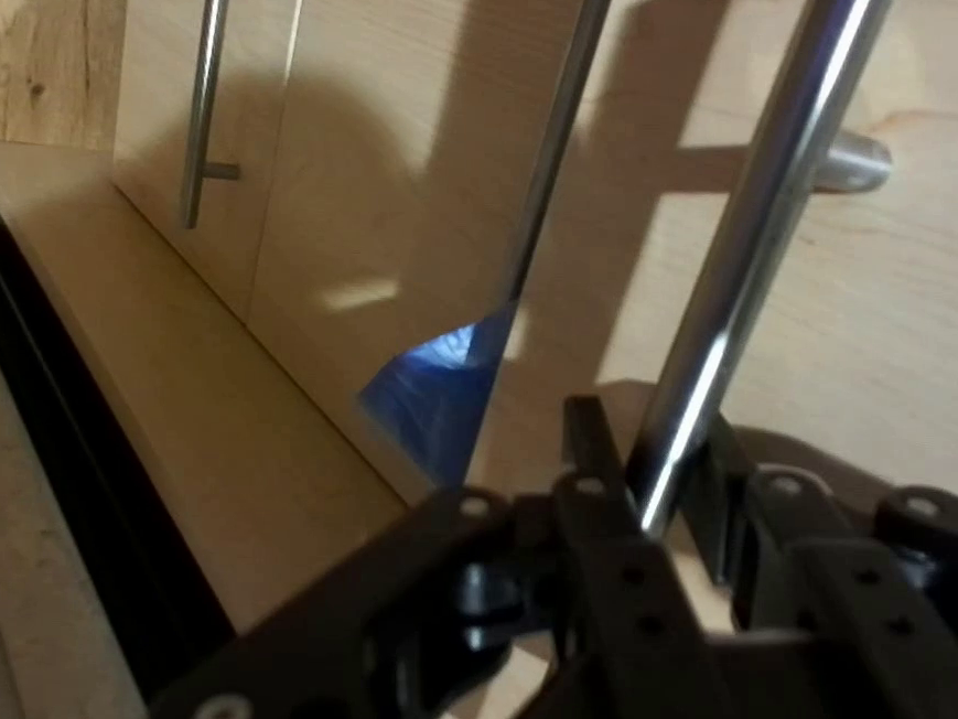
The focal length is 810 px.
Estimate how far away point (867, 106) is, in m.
0.145
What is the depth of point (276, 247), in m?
0.466
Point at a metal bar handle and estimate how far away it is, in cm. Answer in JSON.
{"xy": [707, 319], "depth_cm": 13.6}
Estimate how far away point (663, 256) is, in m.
0.180
